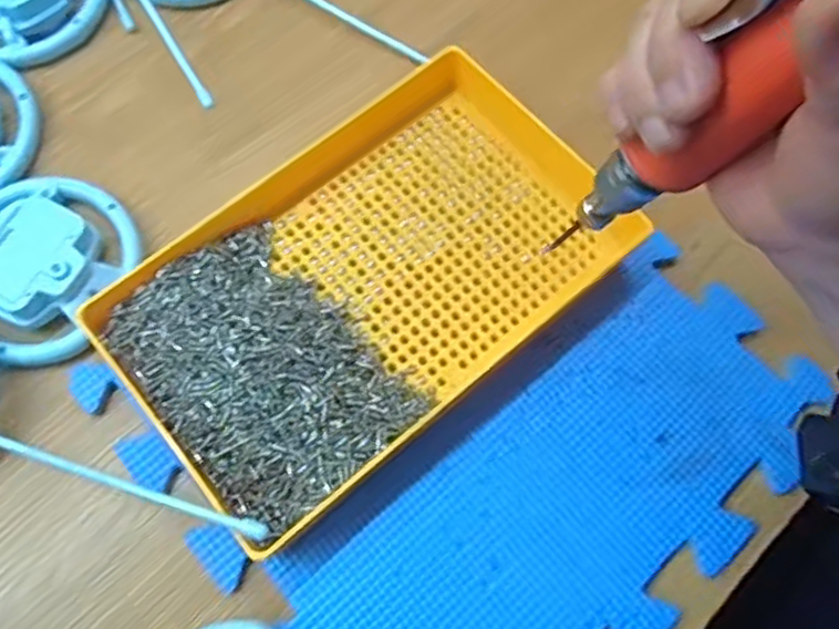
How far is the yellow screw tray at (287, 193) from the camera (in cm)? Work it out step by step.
Endpoints: (165, 442), (567, 143)
Actual span ≈ 25.5 cm
Span in pixels = √((567 - 165)² + (442 - 143)²) = 501 px
Focal length ≈ 730 px
Distance from the camera = focal length × actual span / span in pixels = 730 × 25.5 / 501 = 37.2 cm
